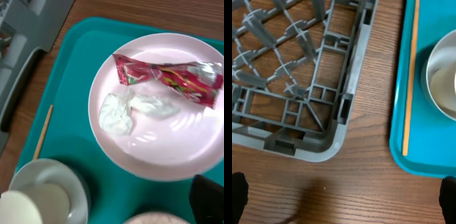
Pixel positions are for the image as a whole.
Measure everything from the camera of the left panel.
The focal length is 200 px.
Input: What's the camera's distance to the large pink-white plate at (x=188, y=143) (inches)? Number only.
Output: 9.8
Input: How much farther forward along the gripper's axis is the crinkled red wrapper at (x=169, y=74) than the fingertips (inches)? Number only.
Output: 6.4
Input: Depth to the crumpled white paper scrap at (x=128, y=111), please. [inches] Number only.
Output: 10.7
